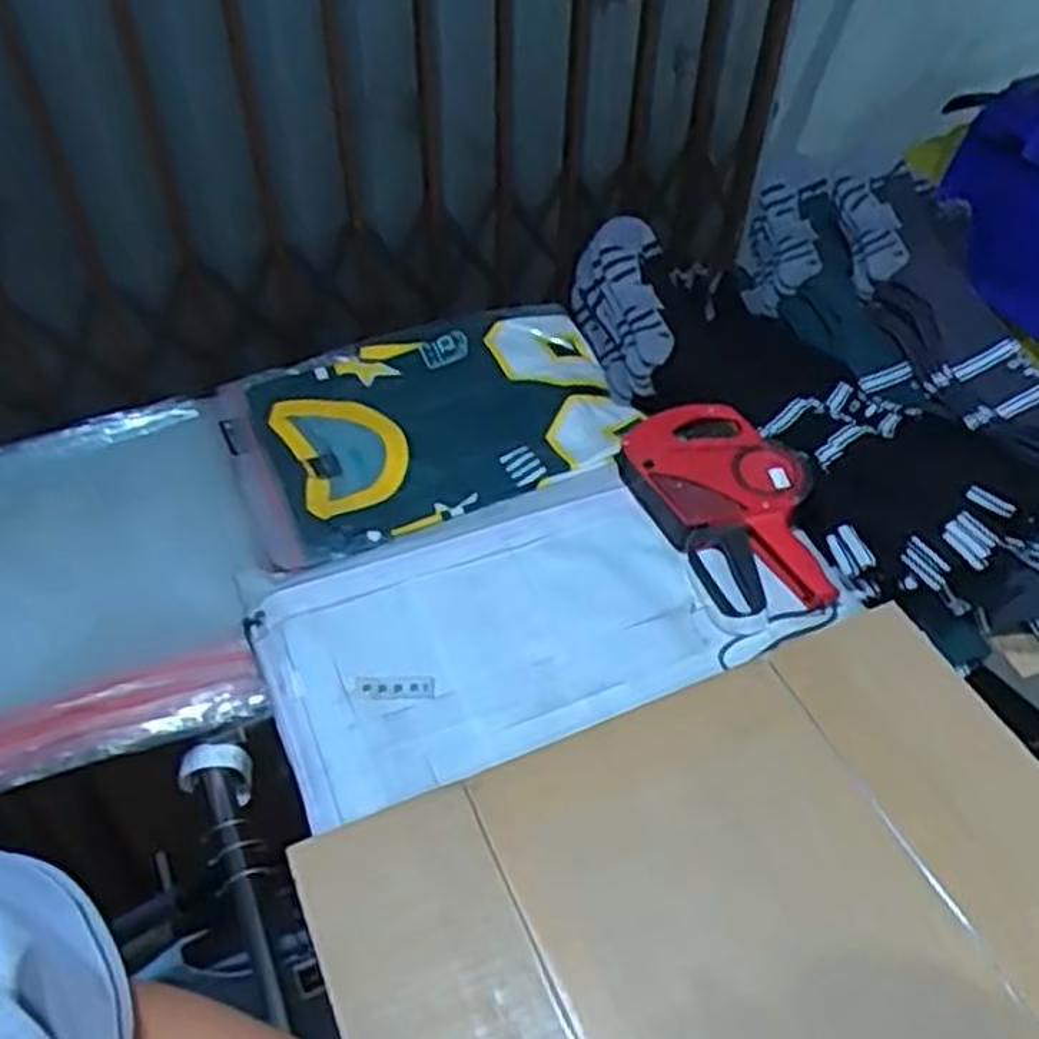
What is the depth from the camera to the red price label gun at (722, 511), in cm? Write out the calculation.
Edge pixels: (672, 407), (823, 610)
Physical size across the view ≈ 22.2 cm
Size in the image = sqrt((823 - 672)^2 + (610 - 407)^2) = 253 px
Focal length ≈ 970 px
Distance = focal length * physical size / size in the image = 970 * 22.2 / 253 = 85.1 cm
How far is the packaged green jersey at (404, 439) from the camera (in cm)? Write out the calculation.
Edge pixels: (239, 486), (599, 365)
Physical size across the view ≈ 38.5 cm
Size in the image = sqrt((599 - 239)^2 + (486 - 365)^2) = 380 px
Distance = focal length * physical size / size in the image = 970 * 38.5 / 380 = 98.3 cm
